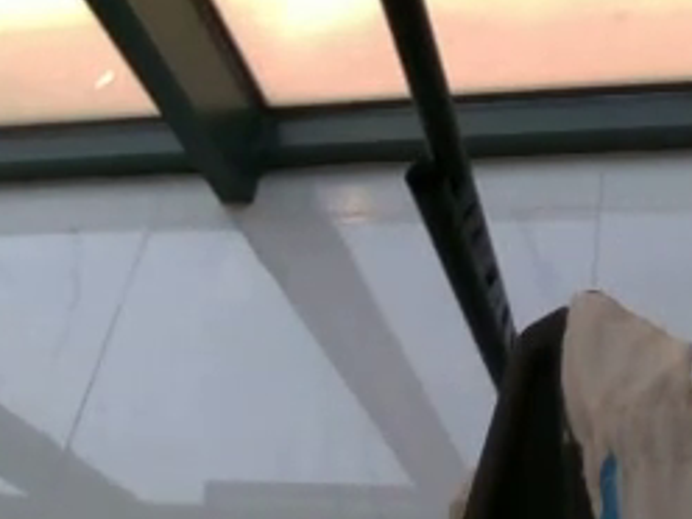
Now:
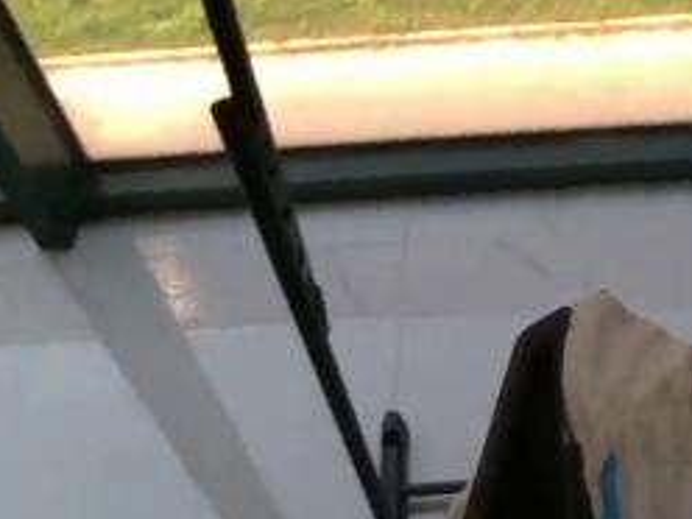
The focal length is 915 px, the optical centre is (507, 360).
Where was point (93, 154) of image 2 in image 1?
[272, 100]
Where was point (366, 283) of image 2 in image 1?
[555, 254]
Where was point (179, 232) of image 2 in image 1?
[363, 188]
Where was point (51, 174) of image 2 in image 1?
[229, 124]
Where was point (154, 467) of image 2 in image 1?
[333, 457]
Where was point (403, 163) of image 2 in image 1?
[605, 112]
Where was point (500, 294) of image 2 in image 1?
out of view
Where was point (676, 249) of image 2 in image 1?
out of view
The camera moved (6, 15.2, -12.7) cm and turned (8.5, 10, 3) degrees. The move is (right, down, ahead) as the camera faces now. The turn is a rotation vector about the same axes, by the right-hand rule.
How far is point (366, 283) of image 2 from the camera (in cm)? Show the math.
Same point in image 1: (555, 254)
Lens distortion: small
Corrected for the turn = (555, 254) rotated by (-8.5, -10, -3) degrees = (393, 392)
Parallax in y = 392 − 283 = 109 px
Pixels from centre = 392 − 360 = 32 px
Depth = (focal length × move down − pixels from centre × move ahead) ÷ parallax = (915 × 15.2 − 32 × (-12.7)) ÷ 109 = (13908 − (-406.4)) ÷ 109 = 14314.4 ÷ 109 = 131.3 cm
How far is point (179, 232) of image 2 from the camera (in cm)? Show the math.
Same point in image 1: (363, 188)
Lens distortion: small
Corrected for the turn = (363, 188) rotated by (-8.5, -10, -3) degrees = (191, 334)
Parallax in y = 334 − 232 = 102 px
Pixels from centre = 334 − 360 = -26 px
Depth = (focal length × move down − pixels from centre × move ahead) ÷ parallax = (915 × 15.2 − (-26) × (-12.7)) ÷ 102 = (13908 − 330.2) ÷ 102 = 13577.8 ÷ 102 = 133.1 cm
